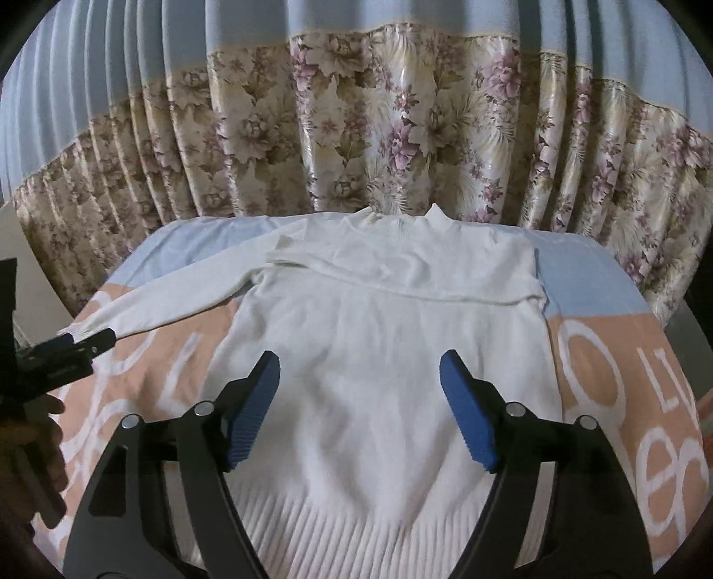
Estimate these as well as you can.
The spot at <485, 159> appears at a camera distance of 0.53 meters.
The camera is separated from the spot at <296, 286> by 0.35 meters.
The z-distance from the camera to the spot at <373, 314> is 0.31 meters.
